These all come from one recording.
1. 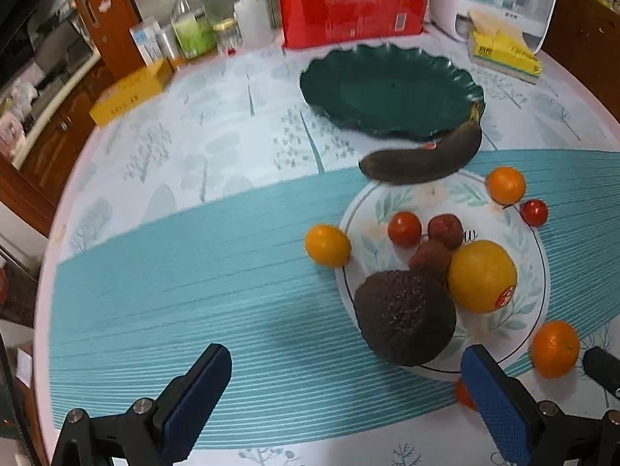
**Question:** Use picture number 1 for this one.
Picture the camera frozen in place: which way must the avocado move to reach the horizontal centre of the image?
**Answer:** Left.

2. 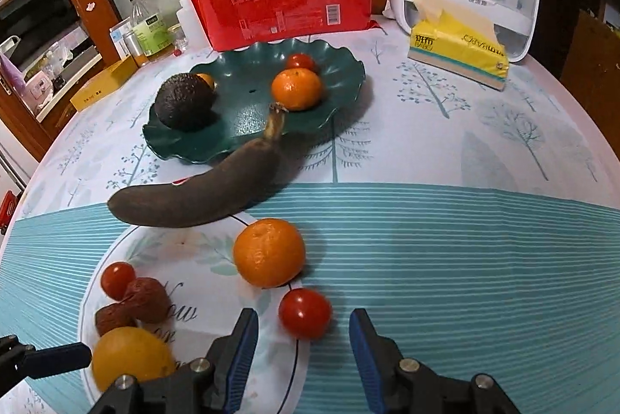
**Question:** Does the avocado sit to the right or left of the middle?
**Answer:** Left.

